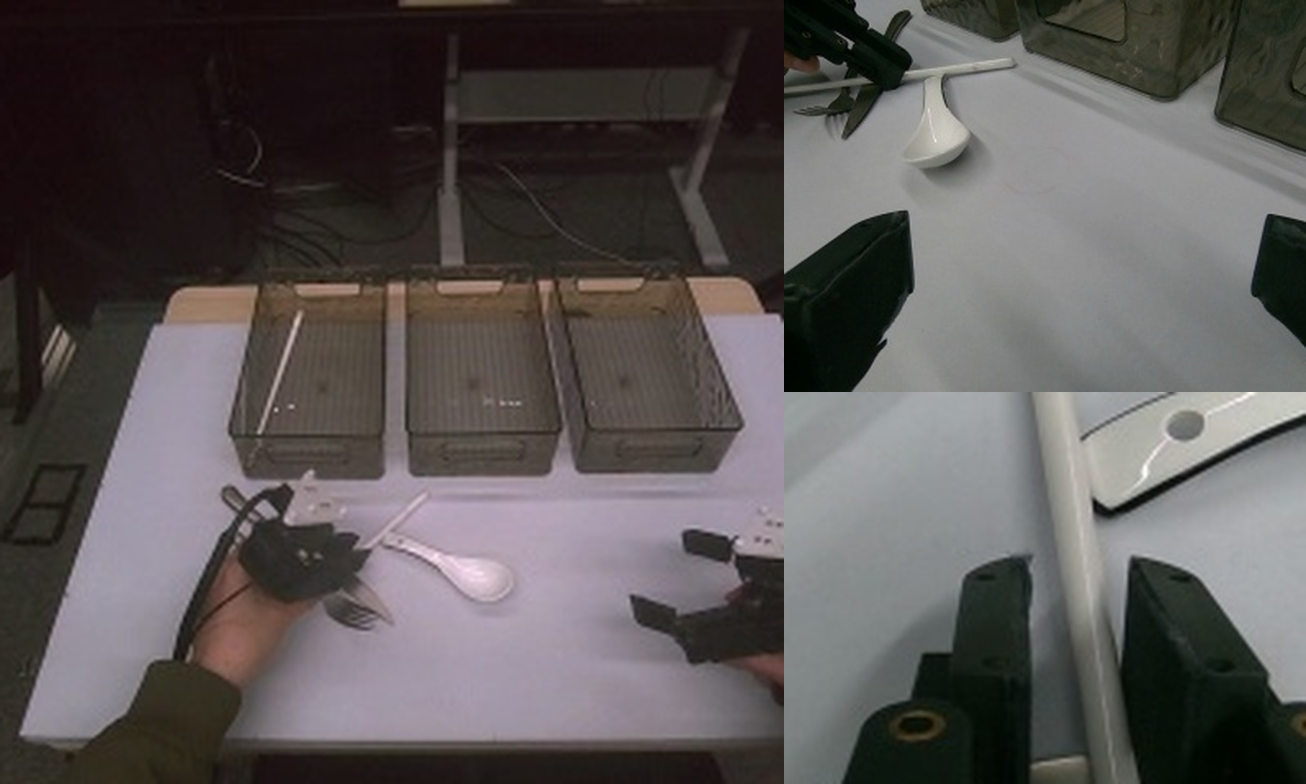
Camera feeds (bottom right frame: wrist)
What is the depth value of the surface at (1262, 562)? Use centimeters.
12.5cm
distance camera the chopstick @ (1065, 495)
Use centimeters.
12.3cm
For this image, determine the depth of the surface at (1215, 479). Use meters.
0.132m
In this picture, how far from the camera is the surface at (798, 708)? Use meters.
0.110m
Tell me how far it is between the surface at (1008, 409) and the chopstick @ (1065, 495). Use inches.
1.0in
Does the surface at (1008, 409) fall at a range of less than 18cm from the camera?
yep
